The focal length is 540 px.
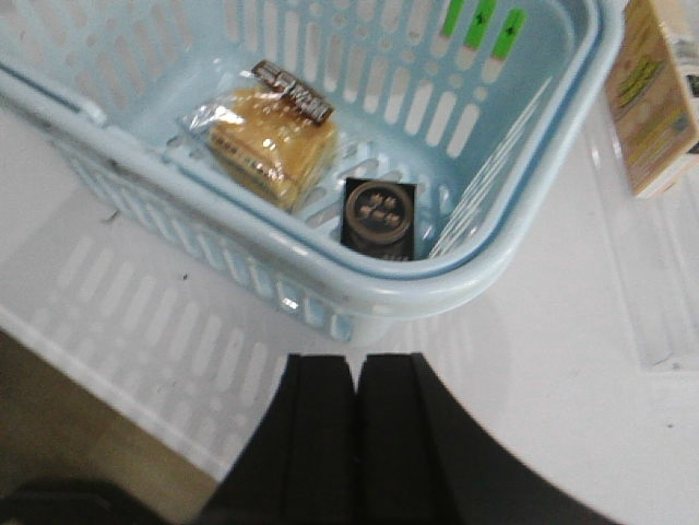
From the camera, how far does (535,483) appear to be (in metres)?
0.073

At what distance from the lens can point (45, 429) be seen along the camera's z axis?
1018mm

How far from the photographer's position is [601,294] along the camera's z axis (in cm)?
41.8

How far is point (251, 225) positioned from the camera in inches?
8.31

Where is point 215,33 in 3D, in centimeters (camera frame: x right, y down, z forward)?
(-10.9, -18.1, 45.3)

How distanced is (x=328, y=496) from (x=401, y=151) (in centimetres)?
39.1

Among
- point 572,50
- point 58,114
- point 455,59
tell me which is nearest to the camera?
point 58,114

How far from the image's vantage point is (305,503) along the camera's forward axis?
0.239ft

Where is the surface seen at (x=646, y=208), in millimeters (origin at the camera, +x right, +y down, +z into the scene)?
(251, -35, 454)

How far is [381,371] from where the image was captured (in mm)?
108

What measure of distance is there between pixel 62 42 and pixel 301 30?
164mm

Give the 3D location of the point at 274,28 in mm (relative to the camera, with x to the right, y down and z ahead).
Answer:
(-56, -173, 425)

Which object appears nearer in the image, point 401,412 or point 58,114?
point 401,412

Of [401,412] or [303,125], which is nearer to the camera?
[401,412]

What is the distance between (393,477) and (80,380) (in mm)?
339

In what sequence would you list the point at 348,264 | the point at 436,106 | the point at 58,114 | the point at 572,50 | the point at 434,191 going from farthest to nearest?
1. the point at 434,191
2. the point at 436,106
3. the point at 572,50
4. the point at 58,114
5. the point at 348,264

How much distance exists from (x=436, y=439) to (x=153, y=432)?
0.314 meters

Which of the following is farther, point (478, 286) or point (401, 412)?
point (478, 286)

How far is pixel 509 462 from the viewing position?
0.078 meters

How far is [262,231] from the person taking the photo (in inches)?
8.27

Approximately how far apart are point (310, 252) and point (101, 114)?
0.360 ft

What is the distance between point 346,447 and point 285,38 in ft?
1.309

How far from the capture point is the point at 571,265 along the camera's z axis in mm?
427
